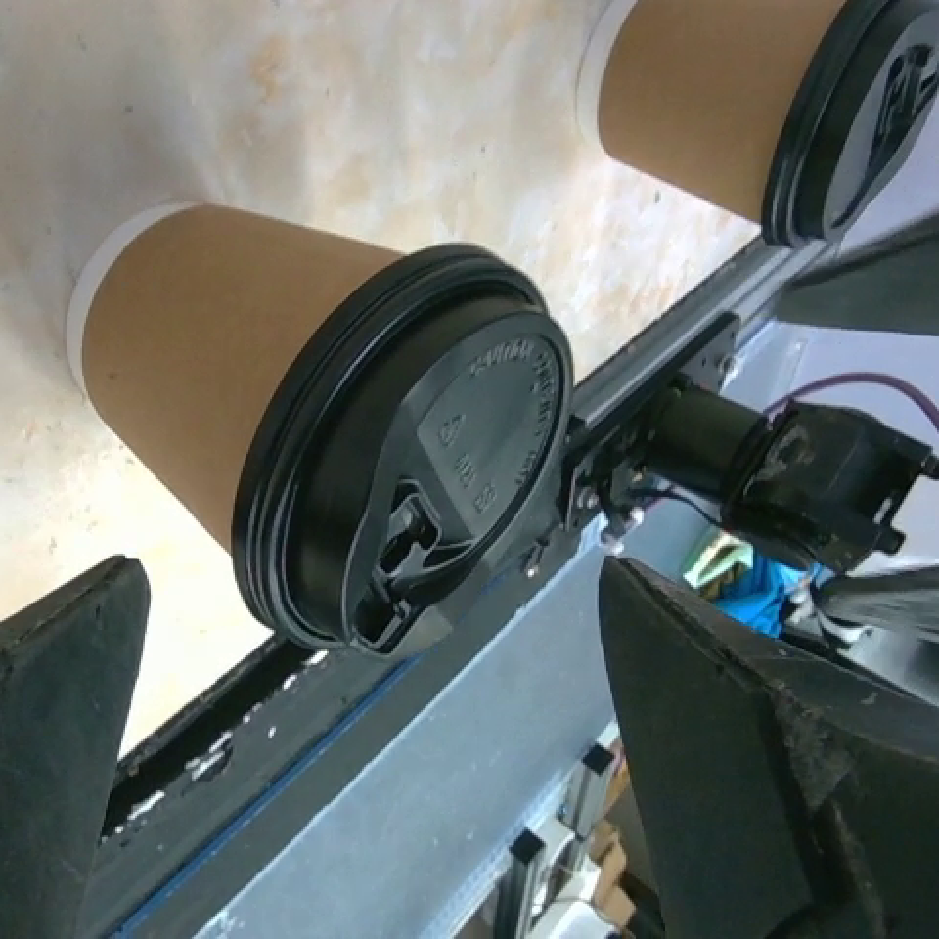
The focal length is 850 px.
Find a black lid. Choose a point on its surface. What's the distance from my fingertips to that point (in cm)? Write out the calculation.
Where the fingertips would meet: at (370, 579), depth ≈ 14.9 cm
Black lid: at (409, 431), depth ≈ 15.0 cm
Forward = object depth - fingertip depth = 15.0 - 14.9 = 0.1 cm
Right of the fingertips ≈ 0.7 cm
Down from the fingertips ≈ -2.6 cm
Distance = sqrt(forward^2 + right^2 + down^2) = sqrt(0.1^2 + 0.7^2 + (-2.6)^2) = 2.7 cm
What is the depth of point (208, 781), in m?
0.352
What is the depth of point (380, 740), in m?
0.457
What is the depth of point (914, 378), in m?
0.725
